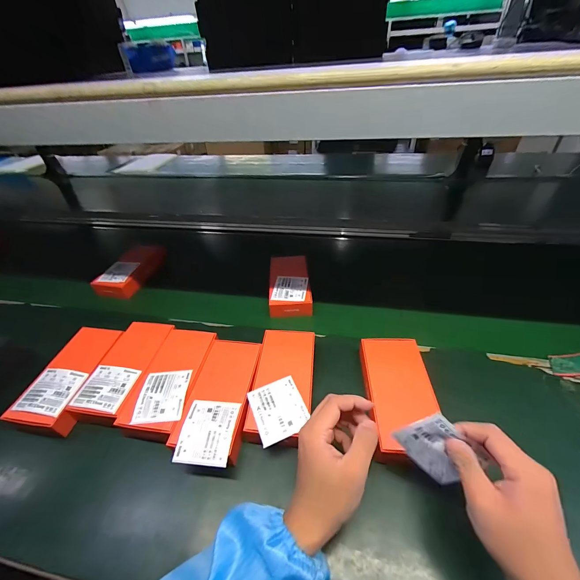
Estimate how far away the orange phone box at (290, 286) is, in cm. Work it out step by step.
Opposite edges: (290, 256), (290, 316)
True size: about 13.6 cm
Apparent size = 316 - 256 = 60 px
Focal length: about 280 px
Distance = focal length * true size / apparent size = 280 * 13.6 / 60 = 63.5 cm
